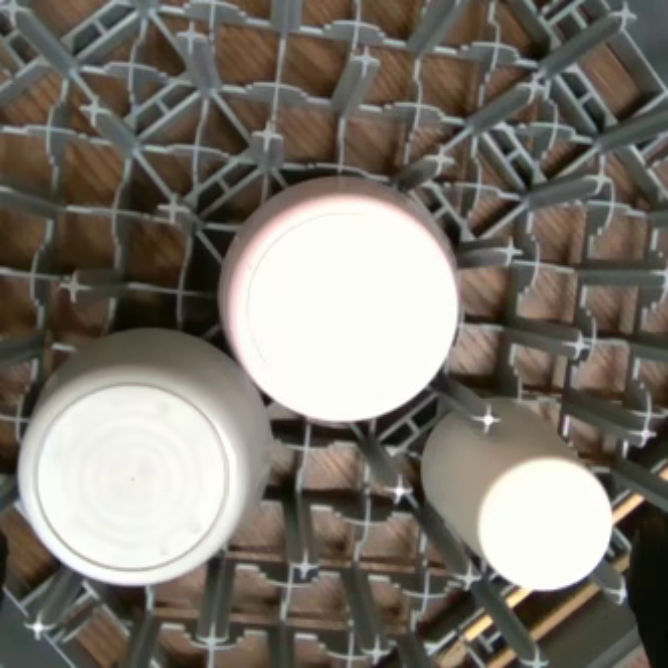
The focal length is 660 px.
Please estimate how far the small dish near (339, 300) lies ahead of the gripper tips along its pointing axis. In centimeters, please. 17.9 centimeters.
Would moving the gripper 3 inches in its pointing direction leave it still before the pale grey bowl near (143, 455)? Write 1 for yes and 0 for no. 1
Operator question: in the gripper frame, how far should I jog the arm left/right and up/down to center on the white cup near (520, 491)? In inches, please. Right by 3.3 inches, then down by 4.6 inches.
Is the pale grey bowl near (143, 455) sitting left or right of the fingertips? Left.
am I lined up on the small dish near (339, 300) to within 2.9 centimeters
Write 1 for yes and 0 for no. 0
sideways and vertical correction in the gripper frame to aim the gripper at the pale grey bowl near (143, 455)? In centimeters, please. Left by 7.4 centimeters, then down by 10.7 centimeters.
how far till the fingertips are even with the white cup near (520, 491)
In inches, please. 5.5 inches.
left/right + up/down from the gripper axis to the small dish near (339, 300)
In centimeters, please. Right by 0.9 centimeters, then down by 4.7 centimeters.
